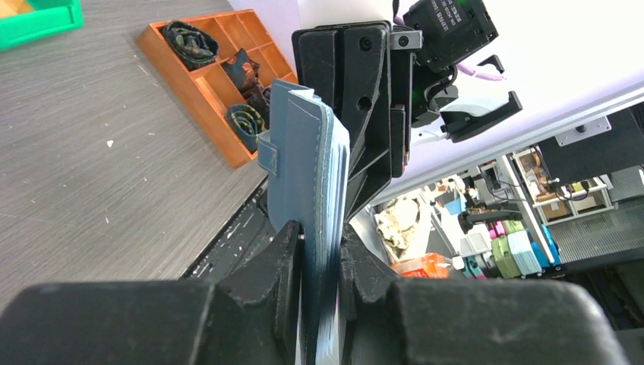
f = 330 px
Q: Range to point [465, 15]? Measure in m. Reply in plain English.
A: Maybe 0.228m.
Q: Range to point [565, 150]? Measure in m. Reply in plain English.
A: Maybe 0.882m.
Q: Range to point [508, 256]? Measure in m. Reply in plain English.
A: Maybe 4.134m.
